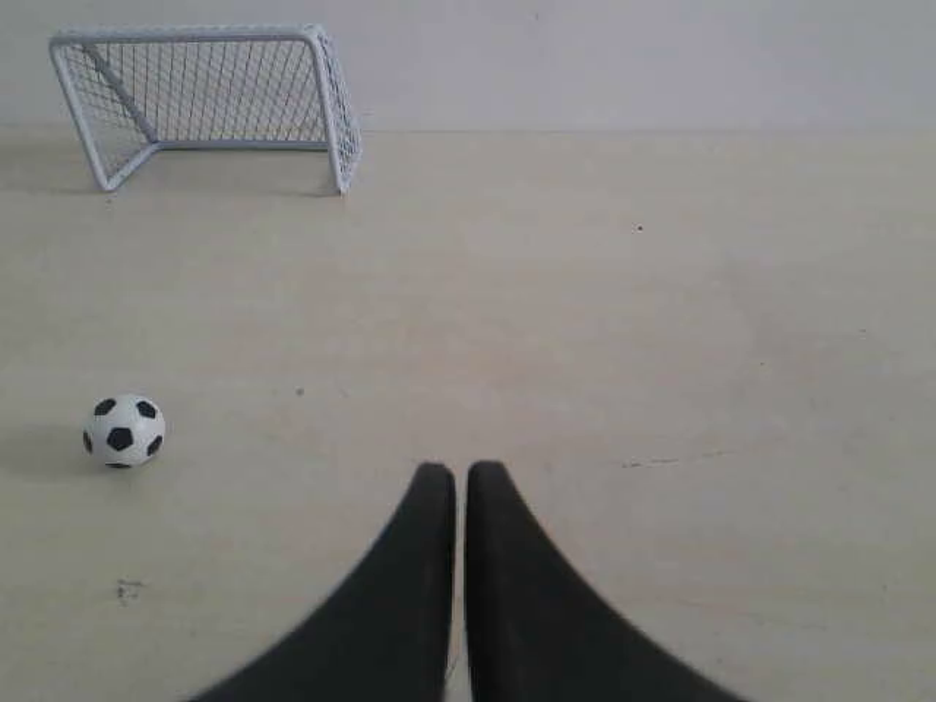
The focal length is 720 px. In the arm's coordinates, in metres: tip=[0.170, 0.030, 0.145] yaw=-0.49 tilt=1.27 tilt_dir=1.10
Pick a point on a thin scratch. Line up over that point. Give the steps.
Thin scratch: at (667, 461)
Where the gripper would land: below the picture
Offset right in the picture ≈ 0.089 m
Offset up in the picture ≈ 0.154 m
Picture right, in the arm's axes = (cos(yaw), sin(yaw)) = (cos(-0.49), sin(-0.49)) = (0.882, -0.471)
Picture up, in the arm's axes = (-sin(yaw), cos(yaw)) = (0.471, 0.882)
Move = offset right × picture right + offset up × picture up = 0.089 × (0.882, -0.471) + 0.154 × (0.471, 0.882) = (0.151, 0.094) m
Goal = tip + move = (0.170, 0.030) + (0.151, 0.094) = (0.321, 0.124) m
Length of the move = √(0.151² + 0.094²) = 0.178 m
Lined up before the move (within 0.02 m)? 0.178 ≥ 0.02, so no
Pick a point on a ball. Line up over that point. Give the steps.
Ball: at (125, 430)
Where the gripper would land: below the picture
Offset right in the picture ≈ -0.161 m
Offset up in the picture ≈ 0.157 m
Picture right, in the arm's axes = (cos(yaw), sin(yaw)) = (cos(-0.49), sin(-0.49)) = (0.882, -0.471)
Picture up, in the arm's axes = (-sin(yaw), cos(yaw)) = (0.471, 0.882)
Move = offset right × picture right + offset up × picture up = -0.161 × (0.882, -0.471) + 0.157 × (0.471, 0.882) = (-0.068, 0.214) m
Goal = tip + move = (0.170, 0.030) + (-0.068, 0.214) = (0.102, 0.244) m
Length of the move = √((-0.068)² + 0.214²) = 0.225 m
Lined up before the move (within 0.02 m)? 0.225 ≥ 0.02, so no
